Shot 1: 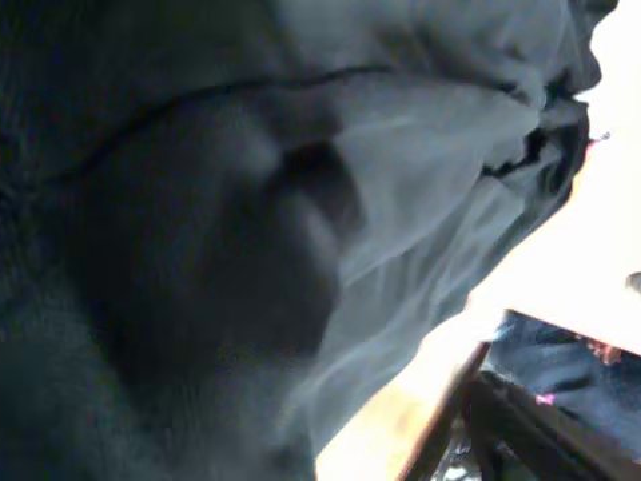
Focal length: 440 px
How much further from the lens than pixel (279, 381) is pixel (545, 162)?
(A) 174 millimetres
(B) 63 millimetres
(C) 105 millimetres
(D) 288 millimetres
(D)
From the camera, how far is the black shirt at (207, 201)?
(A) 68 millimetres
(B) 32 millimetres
(A)
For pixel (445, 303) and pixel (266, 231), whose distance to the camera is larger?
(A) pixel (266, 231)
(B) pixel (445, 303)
(B)
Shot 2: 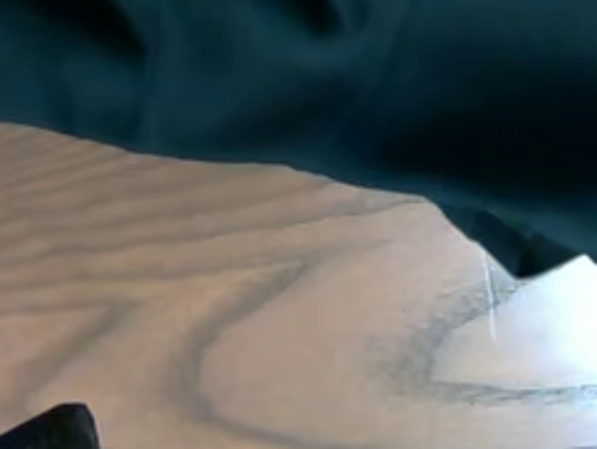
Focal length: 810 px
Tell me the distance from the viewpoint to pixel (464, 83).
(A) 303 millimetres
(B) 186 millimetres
(B)
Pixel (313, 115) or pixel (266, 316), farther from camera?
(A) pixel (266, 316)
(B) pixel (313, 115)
(A)
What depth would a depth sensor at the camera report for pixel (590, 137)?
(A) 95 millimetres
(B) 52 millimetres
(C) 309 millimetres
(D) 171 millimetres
(D)
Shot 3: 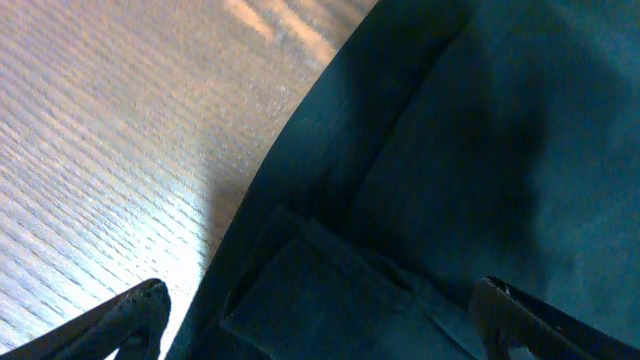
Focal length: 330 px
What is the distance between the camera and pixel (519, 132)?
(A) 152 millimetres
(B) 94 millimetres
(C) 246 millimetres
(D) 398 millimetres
(A)
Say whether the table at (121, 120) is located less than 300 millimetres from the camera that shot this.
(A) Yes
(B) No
(A)
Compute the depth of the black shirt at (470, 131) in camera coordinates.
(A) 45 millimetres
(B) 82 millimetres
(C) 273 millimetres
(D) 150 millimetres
(D)
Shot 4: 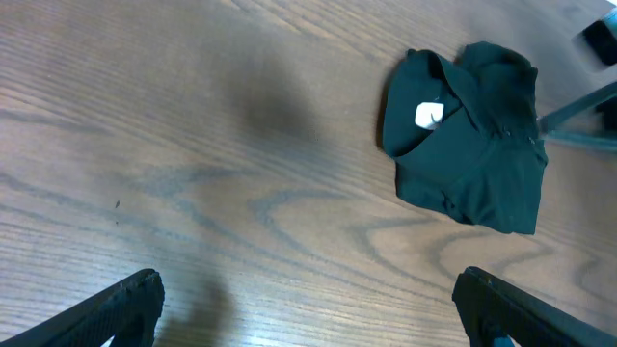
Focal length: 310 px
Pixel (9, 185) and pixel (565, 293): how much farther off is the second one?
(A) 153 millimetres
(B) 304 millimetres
(A)
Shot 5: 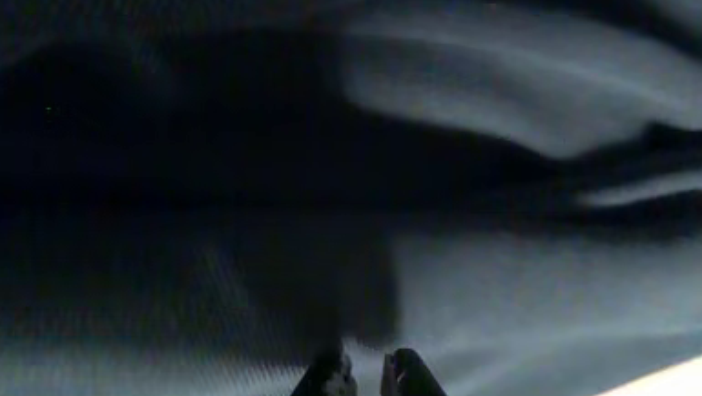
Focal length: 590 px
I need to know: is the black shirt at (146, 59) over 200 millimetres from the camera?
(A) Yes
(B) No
(B)
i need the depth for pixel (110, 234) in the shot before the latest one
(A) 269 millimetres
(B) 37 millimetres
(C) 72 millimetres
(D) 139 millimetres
(A)
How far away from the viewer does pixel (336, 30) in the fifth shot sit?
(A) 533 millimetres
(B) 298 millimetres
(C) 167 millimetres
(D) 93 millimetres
(D)
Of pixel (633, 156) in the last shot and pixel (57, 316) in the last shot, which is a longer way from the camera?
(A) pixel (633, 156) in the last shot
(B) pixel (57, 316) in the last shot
(A)
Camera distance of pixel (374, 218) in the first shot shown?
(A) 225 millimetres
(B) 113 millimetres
(B)
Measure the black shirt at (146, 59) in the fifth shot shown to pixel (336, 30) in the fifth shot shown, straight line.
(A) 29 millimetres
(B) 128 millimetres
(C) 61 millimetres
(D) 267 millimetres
(A)
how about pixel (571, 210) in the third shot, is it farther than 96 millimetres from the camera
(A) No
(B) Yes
(B)
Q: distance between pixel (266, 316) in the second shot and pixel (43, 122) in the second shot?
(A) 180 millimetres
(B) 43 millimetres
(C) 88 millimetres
(C)
